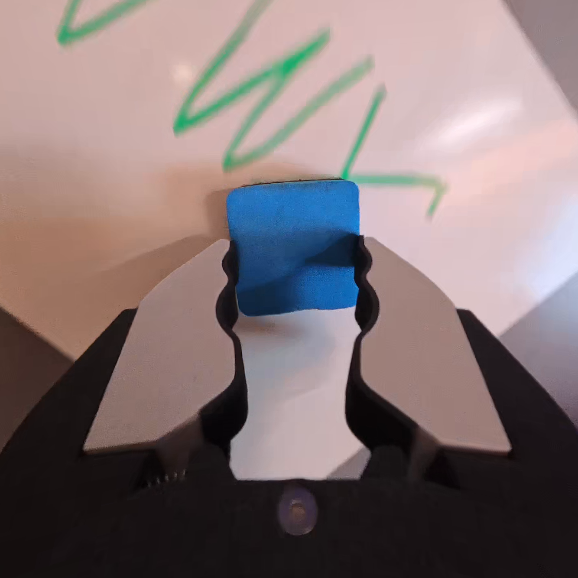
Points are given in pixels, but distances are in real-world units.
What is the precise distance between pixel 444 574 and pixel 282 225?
0.341 feet

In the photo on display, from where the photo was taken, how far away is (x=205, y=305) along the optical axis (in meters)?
0.095

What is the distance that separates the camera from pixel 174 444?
6.6 centimetres

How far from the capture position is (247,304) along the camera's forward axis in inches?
5.35

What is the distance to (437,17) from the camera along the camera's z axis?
12.5cm

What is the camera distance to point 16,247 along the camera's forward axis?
0.149m

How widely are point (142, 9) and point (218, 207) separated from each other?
0.247 feet

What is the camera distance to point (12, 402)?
0.575 feet

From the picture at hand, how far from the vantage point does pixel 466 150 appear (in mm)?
142

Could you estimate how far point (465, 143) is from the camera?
0.463 ft

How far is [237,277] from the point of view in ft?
0.423

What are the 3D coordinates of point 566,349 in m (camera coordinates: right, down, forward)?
(0.142, 0.030, 0.179)

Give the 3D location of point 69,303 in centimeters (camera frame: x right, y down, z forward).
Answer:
(-9.8, 0.6, 15.9)

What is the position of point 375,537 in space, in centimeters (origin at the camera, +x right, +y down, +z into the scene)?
(1.2, 3.3, 4.9)
